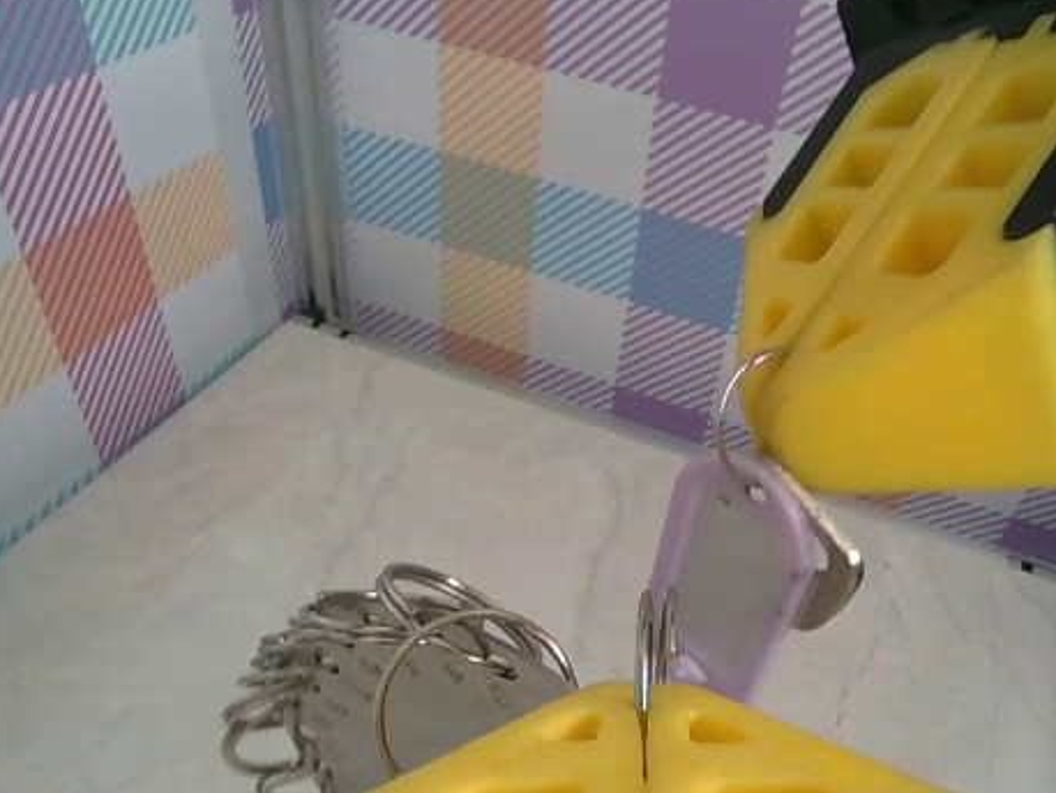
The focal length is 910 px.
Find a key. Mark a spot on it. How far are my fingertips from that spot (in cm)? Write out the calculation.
Where the fingertips would meet: pixel (647, 735), depth ≈ 9.3 cm
Key: pixel (727, 570), depth ≈ 12.1 cm
Forward = object depth - fingertip depth = 12.1 - 9.3 = 2.8 cm
Right of the fingertips ≈ 1.1 cm
Down from the fingertips ≈ -1.2 cm
Distance = sqrt(forward^2 + right^2 + down^2) = sqrt(2.8^2 + 1.1^2 + (-1.2)^2) = 3.2 cm
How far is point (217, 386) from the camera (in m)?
0.725
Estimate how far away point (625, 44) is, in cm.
63.1
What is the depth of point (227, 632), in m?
0.553
